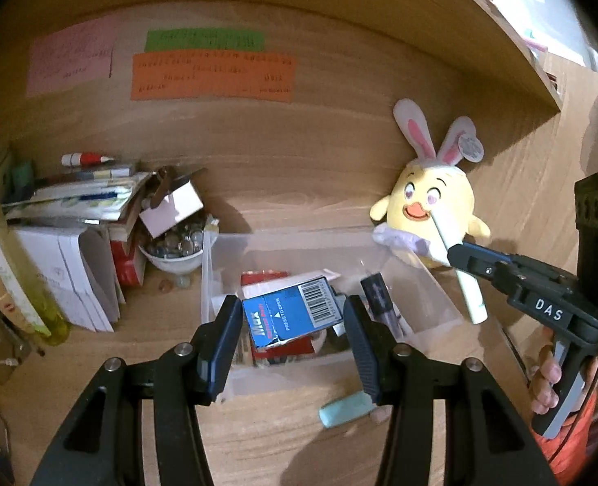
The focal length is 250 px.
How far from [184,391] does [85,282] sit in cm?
18.9

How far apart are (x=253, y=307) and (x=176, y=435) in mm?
80

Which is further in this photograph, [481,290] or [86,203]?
[481,290]

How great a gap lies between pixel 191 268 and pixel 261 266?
8.6 cm

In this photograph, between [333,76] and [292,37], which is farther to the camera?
[333,76]

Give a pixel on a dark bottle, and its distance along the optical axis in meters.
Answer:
(380,297), 0.264 meters

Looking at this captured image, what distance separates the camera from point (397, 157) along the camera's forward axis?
1.329 feet

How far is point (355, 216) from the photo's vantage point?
1.498 ft

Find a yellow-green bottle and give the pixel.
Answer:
(12, 260)

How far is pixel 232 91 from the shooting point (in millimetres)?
261

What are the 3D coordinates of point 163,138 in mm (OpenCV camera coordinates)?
(-172, -132, 263)

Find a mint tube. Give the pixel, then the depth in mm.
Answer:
(345, 409), 195 mm

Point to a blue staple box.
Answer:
(290, 315)

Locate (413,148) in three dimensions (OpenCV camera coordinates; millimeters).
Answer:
(210, -170, 400)

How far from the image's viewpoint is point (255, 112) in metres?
0.288

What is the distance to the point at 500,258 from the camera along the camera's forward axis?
15.5cm

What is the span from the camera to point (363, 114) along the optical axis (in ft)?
1.100

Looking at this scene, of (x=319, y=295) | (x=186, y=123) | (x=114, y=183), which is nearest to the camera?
(x=319, y=295)

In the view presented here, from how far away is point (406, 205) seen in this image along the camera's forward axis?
364mm

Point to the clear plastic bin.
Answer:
(229, 256)

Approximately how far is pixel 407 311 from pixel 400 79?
0.350m

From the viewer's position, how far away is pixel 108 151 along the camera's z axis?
239 millimetres
